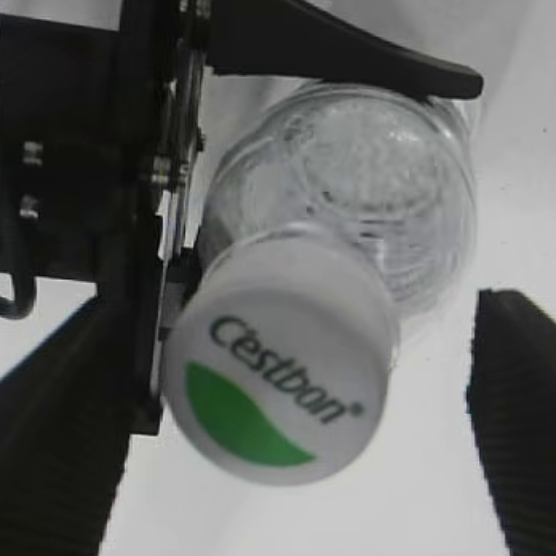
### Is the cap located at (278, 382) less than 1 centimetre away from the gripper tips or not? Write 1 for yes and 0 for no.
0

